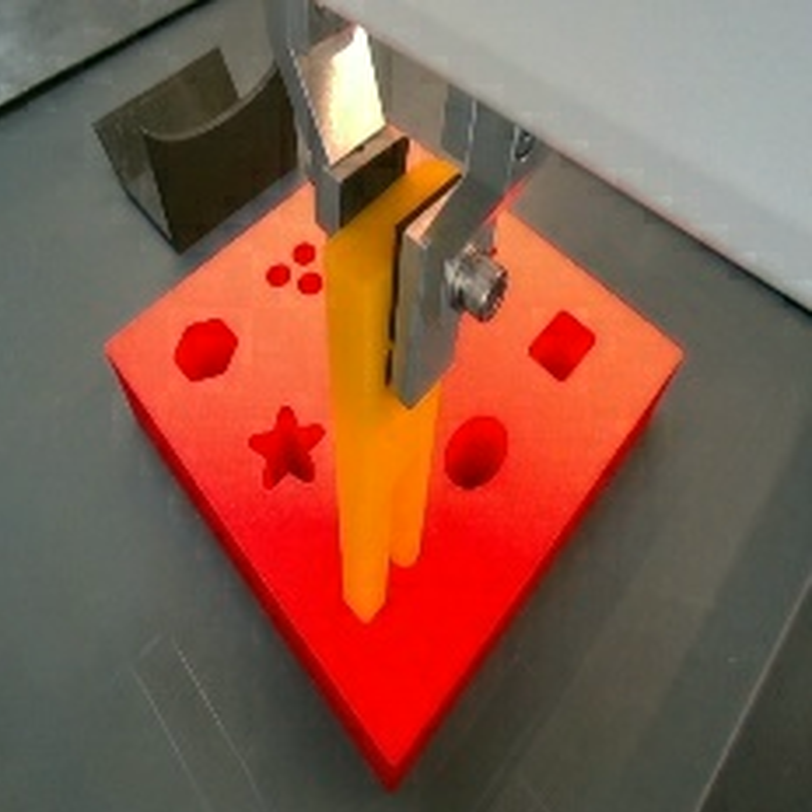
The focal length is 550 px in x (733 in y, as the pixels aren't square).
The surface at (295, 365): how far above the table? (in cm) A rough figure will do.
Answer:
Approx. 5 cm.
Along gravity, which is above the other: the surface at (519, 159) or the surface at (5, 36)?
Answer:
The surface at (519, 159).
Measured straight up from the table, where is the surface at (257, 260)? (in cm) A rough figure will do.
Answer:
Approx. 5 cm.
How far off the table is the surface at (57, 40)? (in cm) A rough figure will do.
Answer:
Approx. 2 cm.
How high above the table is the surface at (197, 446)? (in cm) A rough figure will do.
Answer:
Approx. 5 cm.
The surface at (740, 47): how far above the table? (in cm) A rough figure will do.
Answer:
Approx. 25 cm.
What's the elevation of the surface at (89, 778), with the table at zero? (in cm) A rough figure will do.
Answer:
Approx. 0 cm.
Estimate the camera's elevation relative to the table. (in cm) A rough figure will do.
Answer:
Approx. 28 cm.
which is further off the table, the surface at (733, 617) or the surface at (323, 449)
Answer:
The surface at (323, 449).
